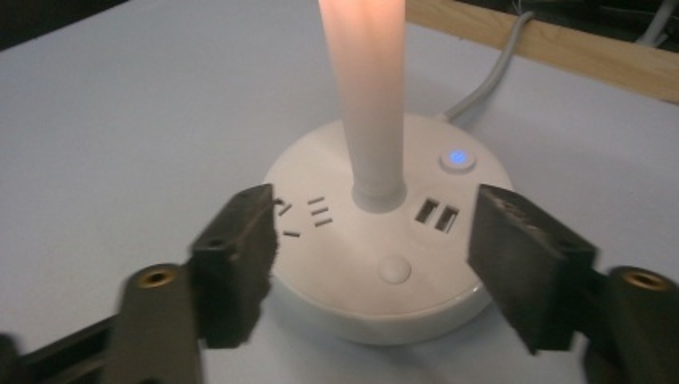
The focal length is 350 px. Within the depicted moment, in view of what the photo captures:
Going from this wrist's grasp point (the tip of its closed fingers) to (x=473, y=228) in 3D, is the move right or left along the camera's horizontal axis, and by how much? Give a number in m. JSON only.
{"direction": "right", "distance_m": 0.029}

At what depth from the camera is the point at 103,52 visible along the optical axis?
0.357 metres

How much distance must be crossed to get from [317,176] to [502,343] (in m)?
0.105

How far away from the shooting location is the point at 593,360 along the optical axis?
2.42 inches

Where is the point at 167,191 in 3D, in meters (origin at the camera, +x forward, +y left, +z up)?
(0.216, 0.107, 0.000)

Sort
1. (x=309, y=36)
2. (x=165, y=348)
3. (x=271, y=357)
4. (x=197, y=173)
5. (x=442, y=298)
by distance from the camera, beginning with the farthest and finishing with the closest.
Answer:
(x=309, y=36) > (x=197, y=173) > (x=271, y=357) > (x=442, y=298) > (x=165, y=348)

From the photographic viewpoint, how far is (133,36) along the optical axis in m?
0.373

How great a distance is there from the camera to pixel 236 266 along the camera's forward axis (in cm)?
6.7

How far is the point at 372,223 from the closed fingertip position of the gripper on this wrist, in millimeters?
34

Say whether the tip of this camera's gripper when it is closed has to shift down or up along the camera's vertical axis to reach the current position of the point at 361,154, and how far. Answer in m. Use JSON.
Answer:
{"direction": "up", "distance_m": 0.020}

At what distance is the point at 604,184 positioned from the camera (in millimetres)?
179

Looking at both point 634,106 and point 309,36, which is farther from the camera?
point 309,36

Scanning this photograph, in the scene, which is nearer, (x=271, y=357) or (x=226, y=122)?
(x=271, y=357)

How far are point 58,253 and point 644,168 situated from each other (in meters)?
0.323

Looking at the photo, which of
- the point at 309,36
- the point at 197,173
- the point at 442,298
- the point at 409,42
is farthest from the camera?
the point at 309,36

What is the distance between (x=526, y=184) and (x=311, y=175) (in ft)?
0.375

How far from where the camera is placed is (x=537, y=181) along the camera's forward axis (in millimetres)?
186

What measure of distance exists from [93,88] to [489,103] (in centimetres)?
33.2

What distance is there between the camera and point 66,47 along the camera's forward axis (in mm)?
376

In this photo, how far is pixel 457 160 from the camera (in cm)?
15.9

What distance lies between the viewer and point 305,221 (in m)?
0.151

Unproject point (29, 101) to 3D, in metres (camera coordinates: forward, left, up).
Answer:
(0.309, 0.276, 0.081)

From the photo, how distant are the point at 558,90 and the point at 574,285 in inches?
8.35

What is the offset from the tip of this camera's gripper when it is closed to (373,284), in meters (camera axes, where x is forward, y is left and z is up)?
(0.017, -0.004, -0.028)

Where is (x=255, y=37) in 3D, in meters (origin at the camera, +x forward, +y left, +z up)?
(0.336, 0.081, 0.149)

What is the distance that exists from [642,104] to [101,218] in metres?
0.338

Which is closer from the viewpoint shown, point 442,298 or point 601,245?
point 442,298
